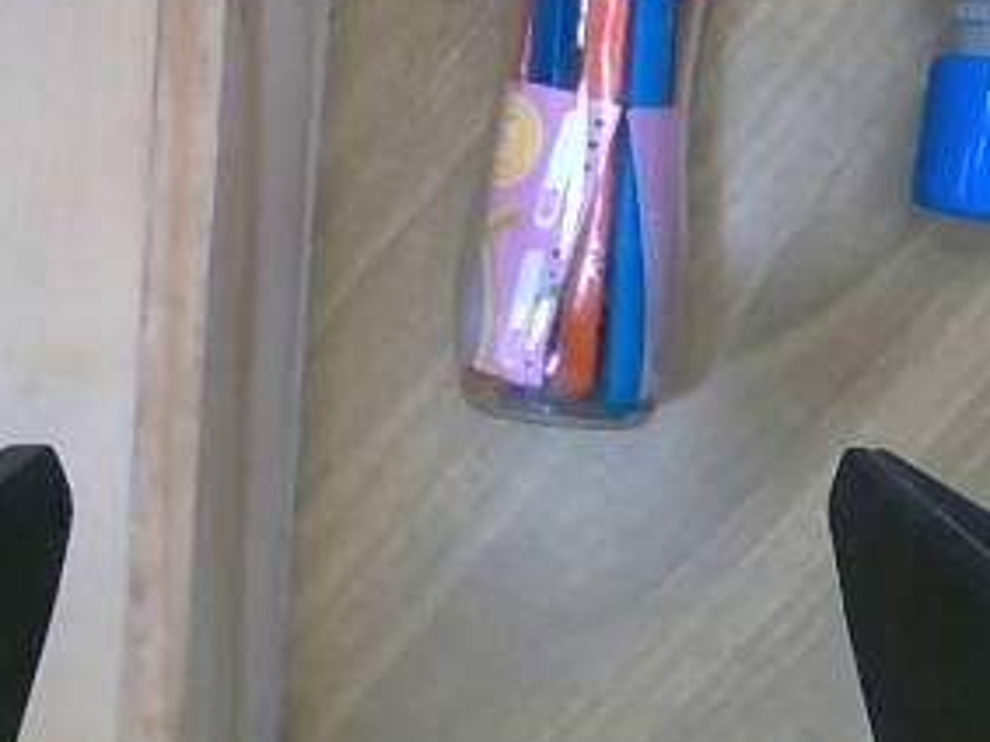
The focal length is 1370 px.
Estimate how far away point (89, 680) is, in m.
0.370
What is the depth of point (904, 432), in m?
0.303
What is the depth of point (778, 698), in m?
0.316
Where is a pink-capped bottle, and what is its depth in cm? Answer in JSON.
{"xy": [568, 320], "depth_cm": 28.0}
